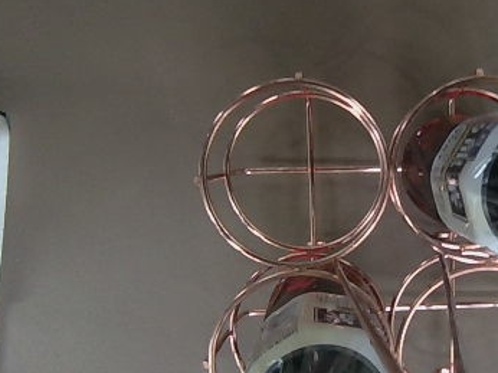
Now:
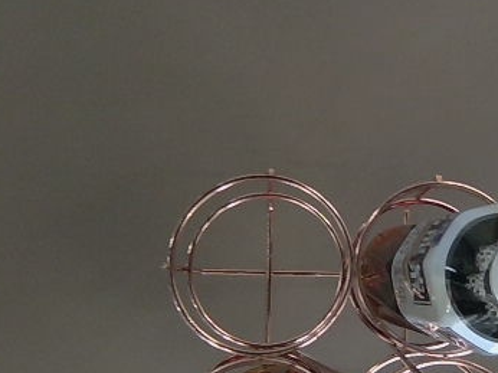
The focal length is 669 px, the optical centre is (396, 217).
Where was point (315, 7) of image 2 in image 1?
out of view
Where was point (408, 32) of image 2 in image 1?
out of view
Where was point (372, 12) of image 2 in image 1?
out of view
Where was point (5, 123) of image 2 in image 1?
out of view
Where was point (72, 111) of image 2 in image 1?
out of view
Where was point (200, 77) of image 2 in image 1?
out of view
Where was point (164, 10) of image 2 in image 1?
out of view
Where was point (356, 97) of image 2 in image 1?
out of view
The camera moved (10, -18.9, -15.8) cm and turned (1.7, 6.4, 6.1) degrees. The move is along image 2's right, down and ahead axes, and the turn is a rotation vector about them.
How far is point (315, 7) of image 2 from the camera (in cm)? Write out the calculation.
Match in image 1: out of view, so can't triangulate
Depth by eye ≈ 54.4 cm
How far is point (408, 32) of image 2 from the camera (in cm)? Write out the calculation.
Match in image 1: out of view, so can't triangulate
Depth by eye ≈ 56.2 cm
